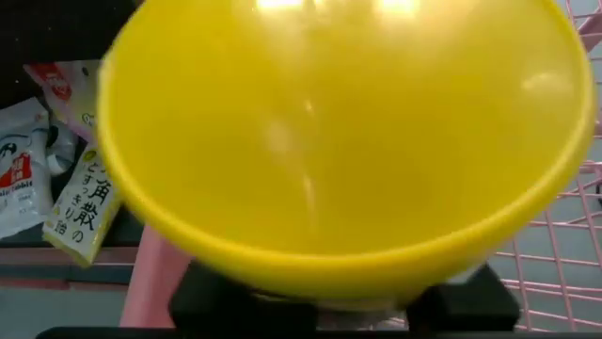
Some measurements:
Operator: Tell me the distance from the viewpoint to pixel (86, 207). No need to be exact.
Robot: Estimated at 17 in.
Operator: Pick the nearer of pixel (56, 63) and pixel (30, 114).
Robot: I'd say pixel (56, 63).
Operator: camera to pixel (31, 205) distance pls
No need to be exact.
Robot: Close to 19 in.
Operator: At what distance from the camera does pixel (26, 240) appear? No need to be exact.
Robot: It's 19 in away.
